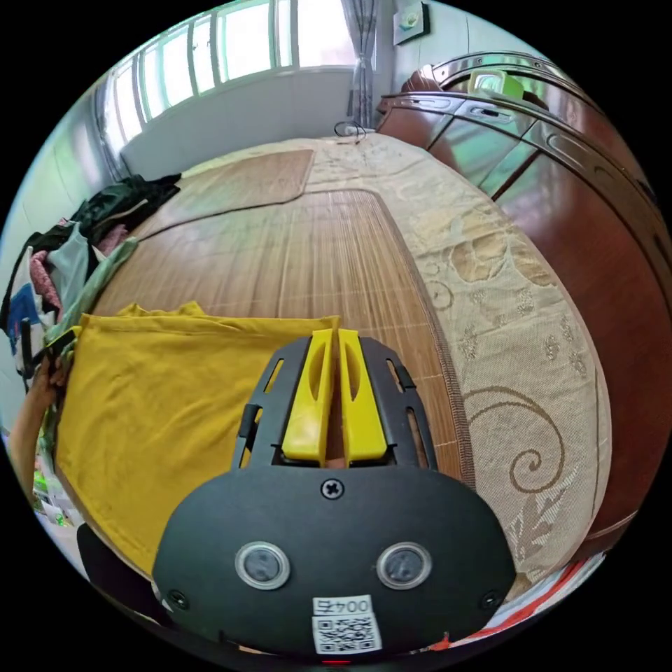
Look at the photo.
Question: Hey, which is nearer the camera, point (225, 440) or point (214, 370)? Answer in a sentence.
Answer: Depth-wise, of point (225, 440) and point (214, 370), the nearer is point (225, 440).

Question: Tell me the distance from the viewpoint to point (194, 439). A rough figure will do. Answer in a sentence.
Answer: From where the picture was taken, point (194, 439) is about 172 millimeters away.

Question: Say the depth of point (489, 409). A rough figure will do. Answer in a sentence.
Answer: Point (489, 409) is at a depth of 178 millimeters.

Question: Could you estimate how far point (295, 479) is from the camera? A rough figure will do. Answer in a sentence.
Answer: Measured from the camera, point (295, 479) is 47 millimeters away.

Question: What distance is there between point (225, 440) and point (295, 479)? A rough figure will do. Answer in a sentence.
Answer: In the real scene, point (225, 440) and point (295, 479) are separated by 179 millimeters, point to point.

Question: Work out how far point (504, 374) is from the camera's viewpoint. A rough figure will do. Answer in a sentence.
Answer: The range from the camera to point (504, 374) is 184 millimeters.

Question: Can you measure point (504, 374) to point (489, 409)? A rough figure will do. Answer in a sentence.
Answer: Measured point to point, point (504, 374) and point (489, 409) are 48 millimeters apart.

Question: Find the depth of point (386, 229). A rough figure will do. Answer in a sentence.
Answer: Seen from the camera, point (386, 229) lies at a depth of 338 millimeters.

